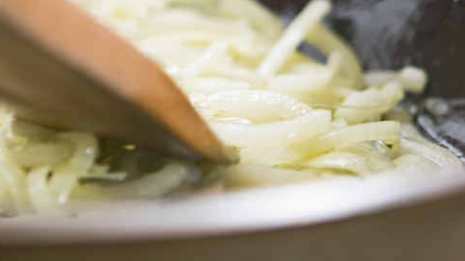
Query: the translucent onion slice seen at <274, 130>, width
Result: 0.7 cm
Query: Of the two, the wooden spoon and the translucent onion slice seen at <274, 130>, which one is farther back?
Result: the translucent onion slice
